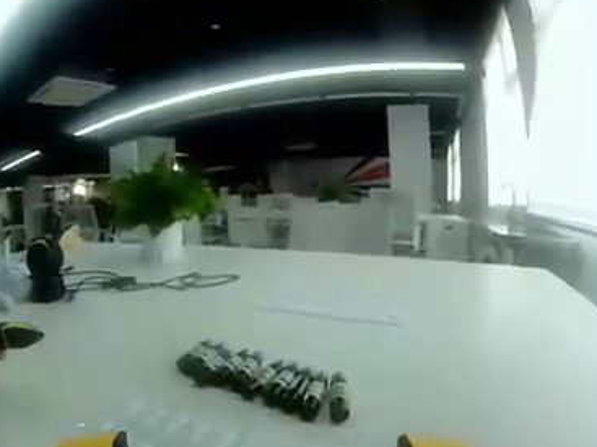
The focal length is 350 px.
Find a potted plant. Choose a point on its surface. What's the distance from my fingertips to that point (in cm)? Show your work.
Where the fingertips would meet: pixel (301, 413), depth ~ 12.8 cm
Potted plant: pixel (161, 197), depth ~ 96.0 cm
Forward = object depth - fingertip depth = 96.0 - 12.8 = 83.2 cm
Right of the fingertips ~ -33.6 cm
Down from the fingertips ~ -27.7 cm
Distance = sqrt(forward**2 + right**2 + down**2) = sqrt(83.2**2 + (-33.6)**2 + (-27.7)**2) = 93.9 cm
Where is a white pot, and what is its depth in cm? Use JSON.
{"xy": [161, 247], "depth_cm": 104.0}
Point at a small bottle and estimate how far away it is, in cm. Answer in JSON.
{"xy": [339, 384], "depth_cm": 32.8}
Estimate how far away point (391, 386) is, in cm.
34.4
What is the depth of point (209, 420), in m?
0.297
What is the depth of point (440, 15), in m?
2.384
